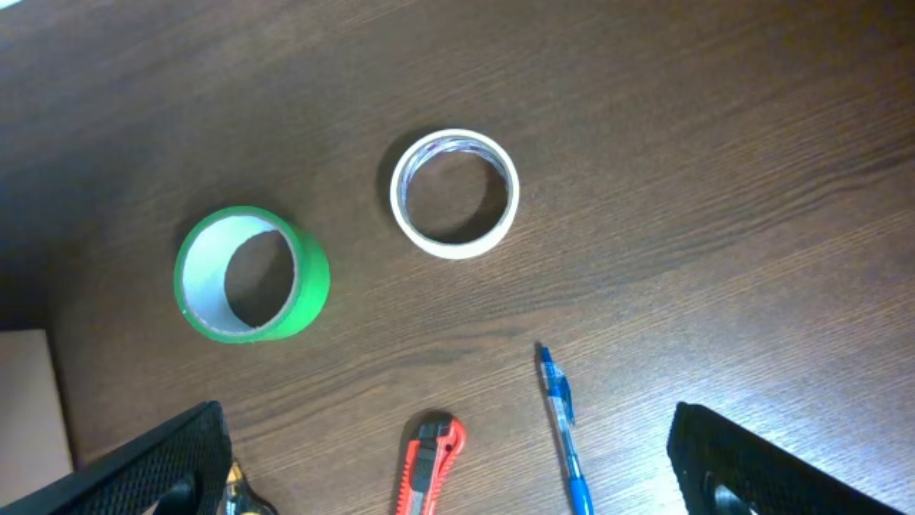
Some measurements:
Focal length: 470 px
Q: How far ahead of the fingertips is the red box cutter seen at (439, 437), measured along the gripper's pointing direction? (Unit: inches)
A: 6.5 inches
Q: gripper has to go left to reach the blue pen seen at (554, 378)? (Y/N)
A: N
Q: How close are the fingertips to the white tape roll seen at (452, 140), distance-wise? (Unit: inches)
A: 10.6 inches
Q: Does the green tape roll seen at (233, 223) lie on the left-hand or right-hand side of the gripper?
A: left
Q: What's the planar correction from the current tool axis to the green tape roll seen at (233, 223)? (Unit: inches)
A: left 6.0 inches / down 1.6 inches
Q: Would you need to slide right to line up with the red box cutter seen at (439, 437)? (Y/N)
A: N
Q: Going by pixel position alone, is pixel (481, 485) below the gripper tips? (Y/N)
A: Y
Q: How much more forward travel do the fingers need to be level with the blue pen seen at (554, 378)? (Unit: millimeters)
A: 185 millimeters
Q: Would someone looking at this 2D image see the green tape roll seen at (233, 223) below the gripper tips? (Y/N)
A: N
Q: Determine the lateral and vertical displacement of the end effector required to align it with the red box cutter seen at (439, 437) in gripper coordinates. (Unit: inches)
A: left 0.4 inches / down 6.8 inches
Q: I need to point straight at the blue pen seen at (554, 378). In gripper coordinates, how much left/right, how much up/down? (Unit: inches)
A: right 2.7 inches / down 5.5 inches
